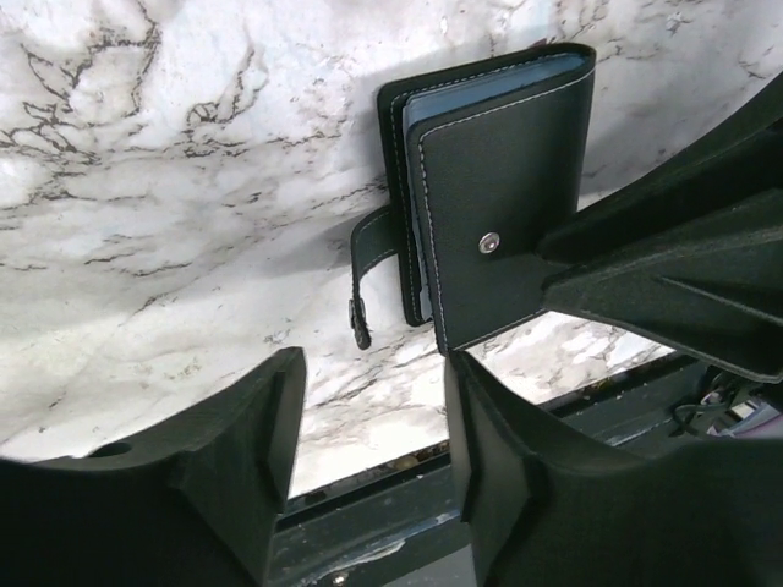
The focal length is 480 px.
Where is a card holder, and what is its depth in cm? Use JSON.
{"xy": [482, 137], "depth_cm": 14.9}
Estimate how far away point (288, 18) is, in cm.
12.9
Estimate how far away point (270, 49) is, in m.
0.13
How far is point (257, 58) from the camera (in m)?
0.13
